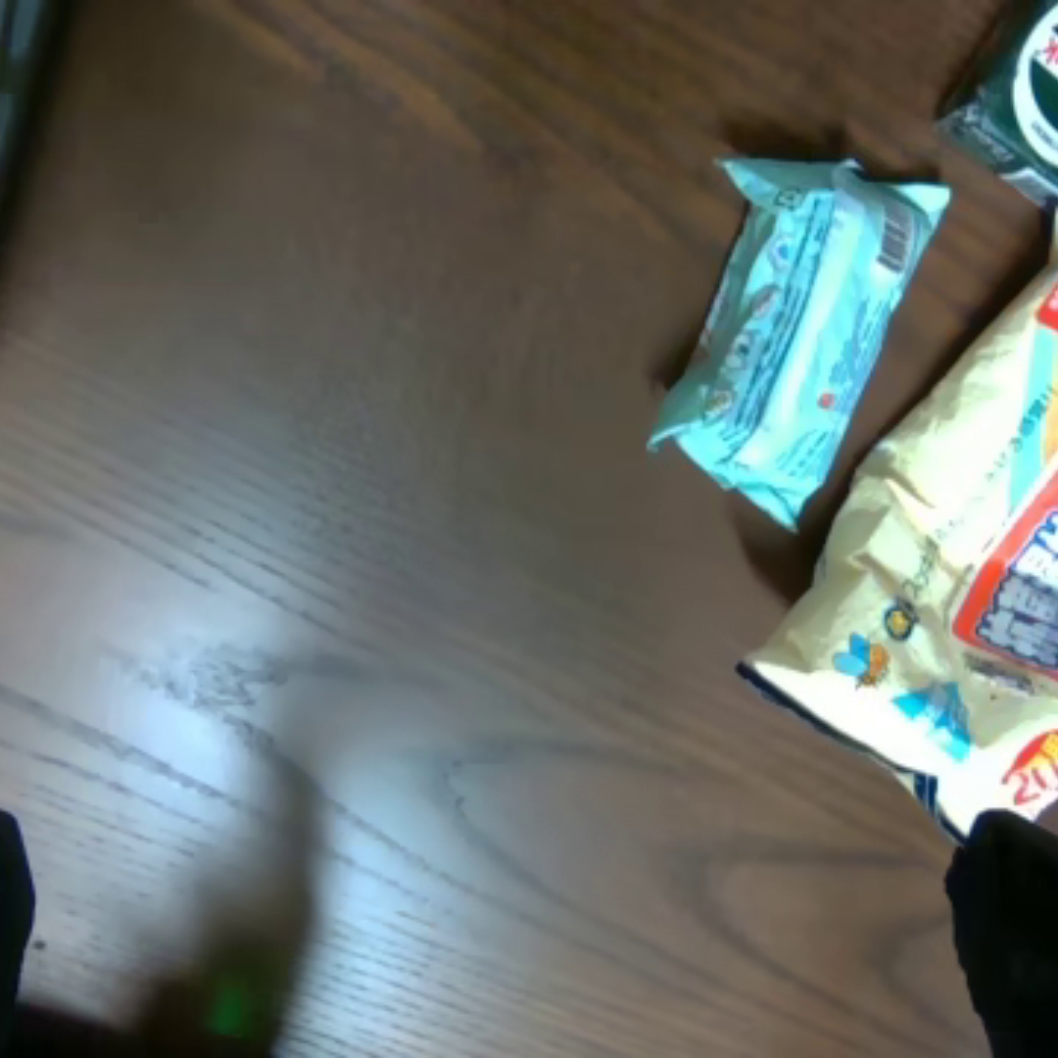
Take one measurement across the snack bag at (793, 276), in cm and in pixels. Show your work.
Real size ≈ 10.9 cm
Endpoints: (708, 471), (844, 162)
Apparent size = √((844 − 708)² + (471 − 162)²) = 338 px
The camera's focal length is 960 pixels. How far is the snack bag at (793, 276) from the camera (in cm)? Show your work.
Distance from the camera = focal length × real size / apparent size = 960 × 10.9 / 338 = 31.0 cm
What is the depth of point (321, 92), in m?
0.32
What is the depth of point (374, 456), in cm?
34.5
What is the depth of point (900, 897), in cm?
40.1
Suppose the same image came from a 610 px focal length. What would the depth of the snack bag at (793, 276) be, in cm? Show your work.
Distance from the camera = focal length × real size / apparent size = 610 × 10.9 / 338 = 19.7 cm
